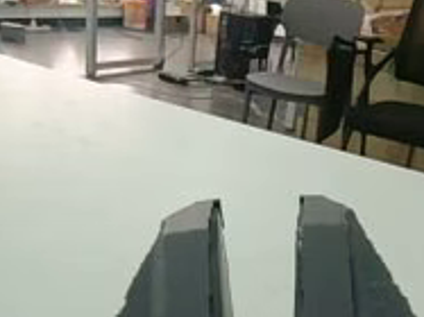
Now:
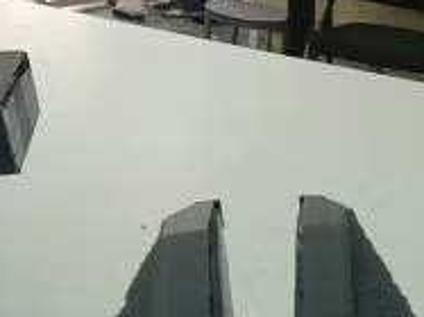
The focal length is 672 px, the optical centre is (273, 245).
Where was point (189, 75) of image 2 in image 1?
[220, 162]
